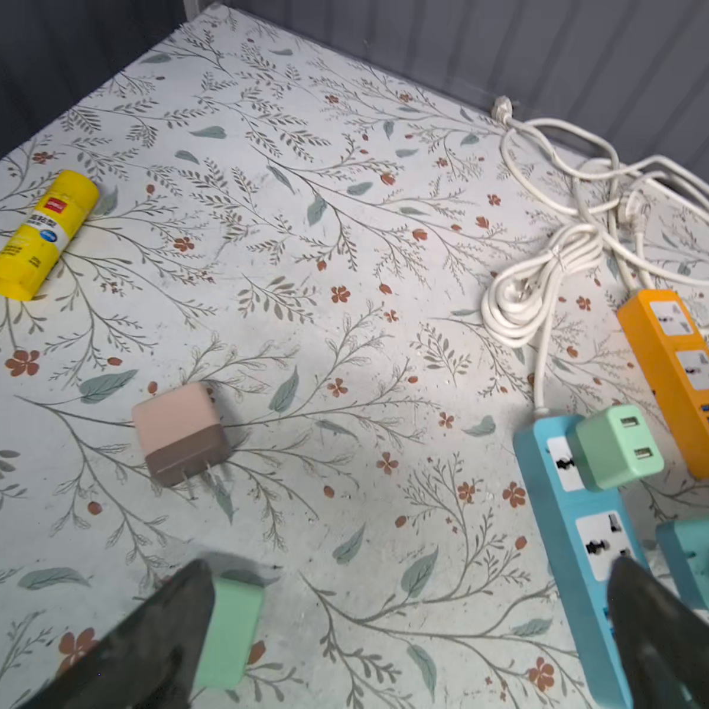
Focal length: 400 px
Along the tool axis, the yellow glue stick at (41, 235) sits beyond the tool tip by 22 cm.
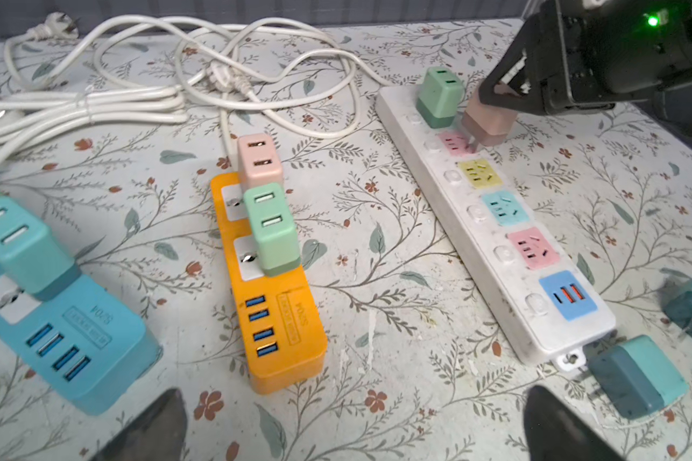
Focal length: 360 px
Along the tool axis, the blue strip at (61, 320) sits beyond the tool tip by 10 cm.
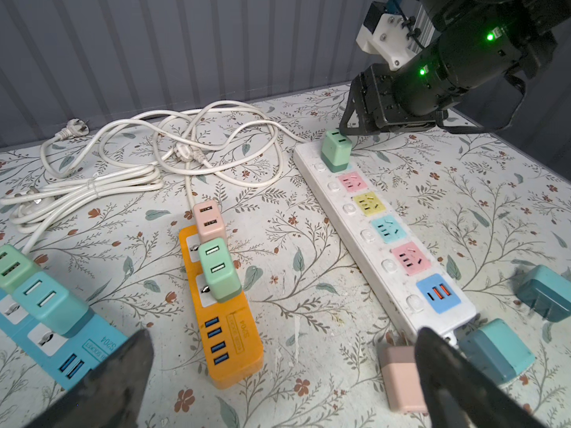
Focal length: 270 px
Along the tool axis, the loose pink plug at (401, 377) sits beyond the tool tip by 8 cm.
